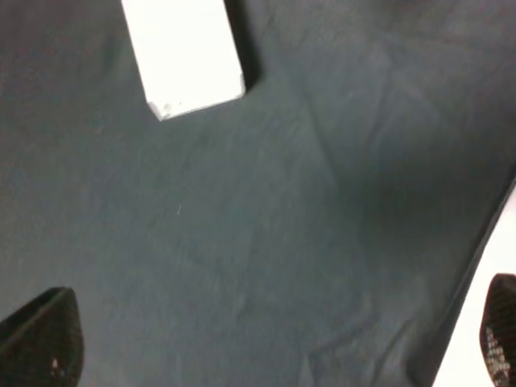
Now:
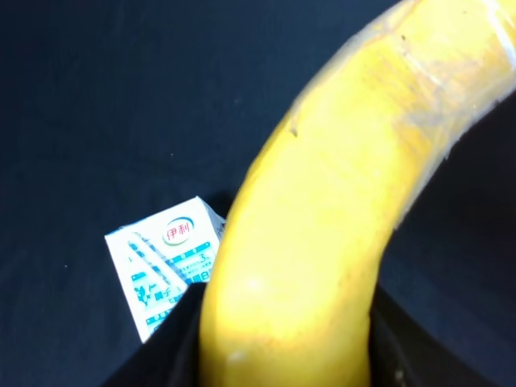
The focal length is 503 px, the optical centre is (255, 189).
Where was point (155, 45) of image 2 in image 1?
out of view
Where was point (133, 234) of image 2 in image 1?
out of view
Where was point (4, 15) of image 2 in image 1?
out of view
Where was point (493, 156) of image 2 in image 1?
out of view
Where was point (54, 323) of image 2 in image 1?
[64, 50]
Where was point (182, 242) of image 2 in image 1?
out of view
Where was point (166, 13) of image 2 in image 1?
out of view
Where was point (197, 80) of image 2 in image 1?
out of view
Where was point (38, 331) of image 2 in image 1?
[50, 54]
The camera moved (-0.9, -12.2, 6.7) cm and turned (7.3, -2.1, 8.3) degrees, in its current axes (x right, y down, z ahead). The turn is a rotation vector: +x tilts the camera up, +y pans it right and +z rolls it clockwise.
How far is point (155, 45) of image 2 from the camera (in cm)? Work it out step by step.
In image 1: out of view, so can't triangulate
Estimated depth ≈ 37.1 cm
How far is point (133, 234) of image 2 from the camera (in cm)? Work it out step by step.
In image 1: out of view, so can't triangulate
Estimated depth ≈ 29.7 cm
